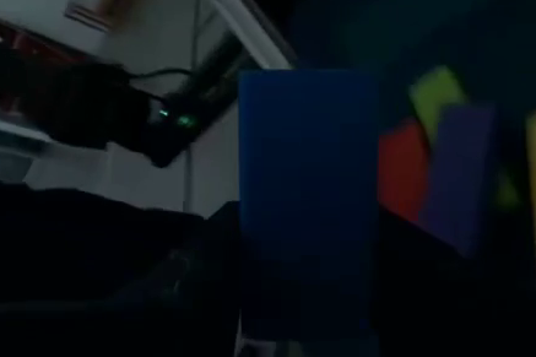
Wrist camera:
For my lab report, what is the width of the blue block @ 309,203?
Approximately 30 mm.
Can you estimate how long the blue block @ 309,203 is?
Approximately 59 mm.
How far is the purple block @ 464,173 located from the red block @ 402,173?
Approximately 36 mm.
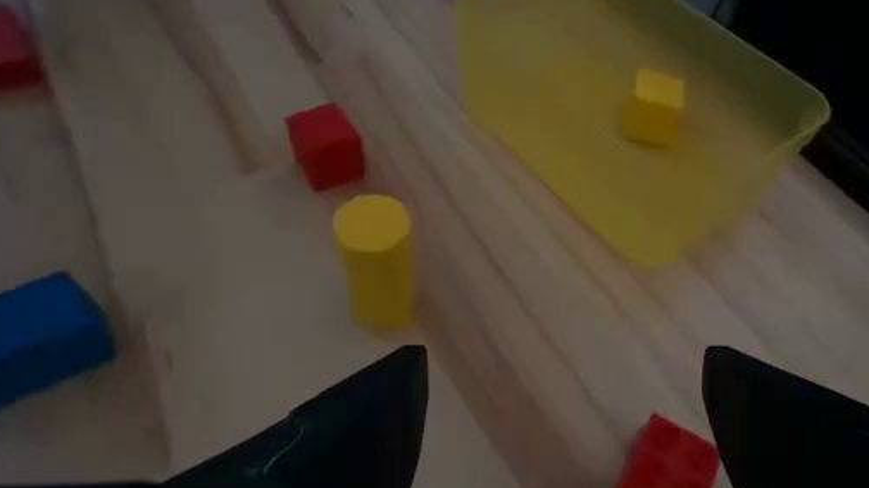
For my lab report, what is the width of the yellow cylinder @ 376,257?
Approximately 27 mm.
